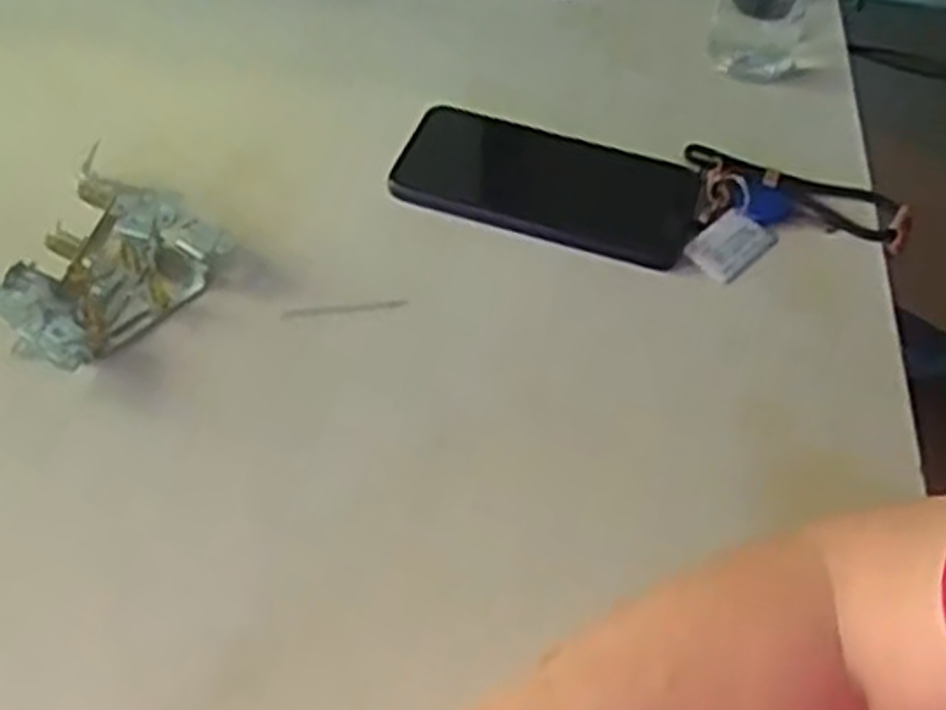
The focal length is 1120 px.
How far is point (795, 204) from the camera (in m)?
0.61
